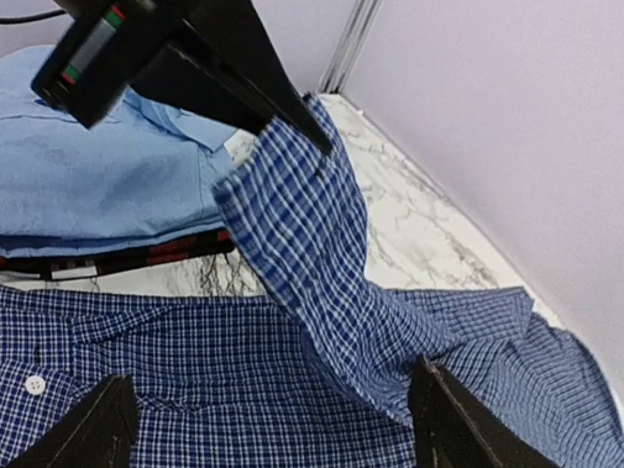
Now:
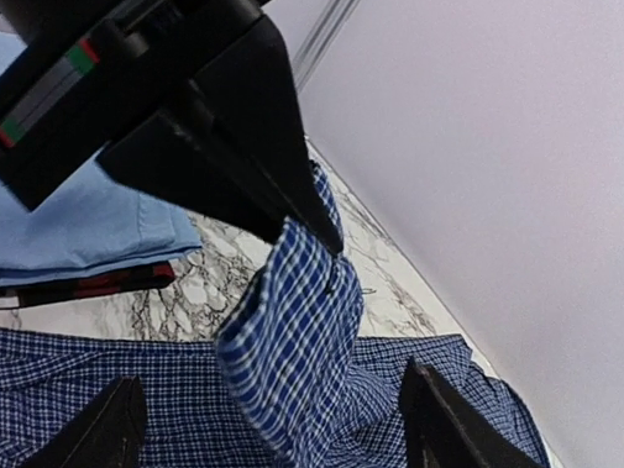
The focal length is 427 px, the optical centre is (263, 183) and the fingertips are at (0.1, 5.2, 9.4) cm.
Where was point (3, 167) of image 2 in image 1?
[67, 98]
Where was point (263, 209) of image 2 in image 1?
[256, 111]
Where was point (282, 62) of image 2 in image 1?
[246, 3]
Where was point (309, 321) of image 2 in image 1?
[303, 197]
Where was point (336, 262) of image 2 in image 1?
[327, 157]
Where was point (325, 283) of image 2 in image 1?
[314, 169]
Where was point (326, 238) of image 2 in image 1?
[314, 136]
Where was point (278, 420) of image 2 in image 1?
[281, 273]
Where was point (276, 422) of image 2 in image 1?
[279, 275]
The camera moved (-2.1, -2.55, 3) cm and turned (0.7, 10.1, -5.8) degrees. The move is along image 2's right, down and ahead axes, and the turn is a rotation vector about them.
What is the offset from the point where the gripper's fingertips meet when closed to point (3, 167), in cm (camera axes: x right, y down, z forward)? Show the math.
Same point in image 1: (67, 98)
Lens distortion: too large to triangulate
Depth by eye ≈ 8.4 cm
Right of the camera ≈ -5.9 cm
Down from the camera ≈ -0.4 cm
Offset = (right, down, depth) - fingertips = (-5.9, -0.4, 8.4) - (0.1, 5.2, 9.4) = (-6.0, -5.6, -1.0) cm
Would the fingertips close on that exact spot? no
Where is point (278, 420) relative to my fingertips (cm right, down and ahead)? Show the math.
Same point in image 1: (281, 273)
Lens distortion: too large to triangulate
Depth by eye ≈ 9.0 cm
Right of the camera ≈ 0.4 cm
Down from the camera ≈ 5.6 cm
Offset = (right, down, depth) - fingertips = (0.4, 5.6, 9.0) - (0.1, 5.2, 9.4) = (0.3, 0.4, -0.4) cm
Would the fingertips close on that exact spot? yes
